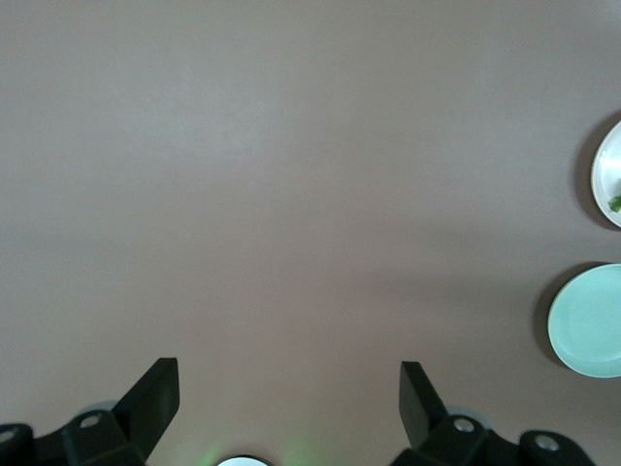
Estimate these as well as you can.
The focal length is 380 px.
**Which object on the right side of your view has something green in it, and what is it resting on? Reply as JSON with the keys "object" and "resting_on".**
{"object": "white plate or bowl", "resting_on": "flat greyish surface"}

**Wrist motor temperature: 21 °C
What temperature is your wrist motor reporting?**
21 °C

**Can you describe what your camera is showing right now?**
I see a mostly bare, greyish flat surface with a pale turquoise round dish and part of a white one holding something green at the right edge, part of a small white round shape at the bottom, and my black gripper fingers at the lower corners.

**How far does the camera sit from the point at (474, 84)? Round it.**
0.58 m.

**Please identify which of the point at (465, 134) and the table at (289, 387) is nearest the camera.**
The point at (465, 134).

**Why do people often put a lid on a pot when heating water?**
A lid keeps heat and steam in, so the water boils faster.

